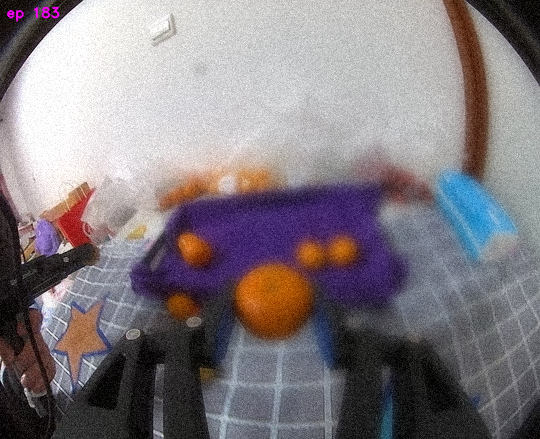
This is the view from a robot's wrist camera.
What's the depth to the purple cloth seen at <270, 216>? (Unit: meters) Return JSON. {"answer_m": 0.355}
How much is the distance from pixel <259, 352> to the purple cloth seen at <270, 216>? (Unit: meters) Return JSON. {"answer_m": 0.228}
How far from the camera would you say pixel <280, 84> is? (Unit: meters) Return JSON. {"answer_m": 0.392}
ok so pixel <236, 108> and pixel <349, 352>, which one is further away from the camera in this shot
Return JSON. {"answer": "pixel <236, 108>"}
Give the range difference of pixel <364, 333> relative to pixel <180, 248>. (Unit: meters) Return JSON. {"answer_m": -0.230}
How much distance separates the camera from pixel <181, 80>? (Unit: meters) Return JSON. {"answer_m": 0.399}
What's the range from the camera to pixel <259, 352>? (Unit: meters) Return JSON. {"answer_m": 0.175}
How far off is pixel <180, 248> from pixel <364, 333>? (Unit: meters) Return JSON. {"answer_m": 0.292}
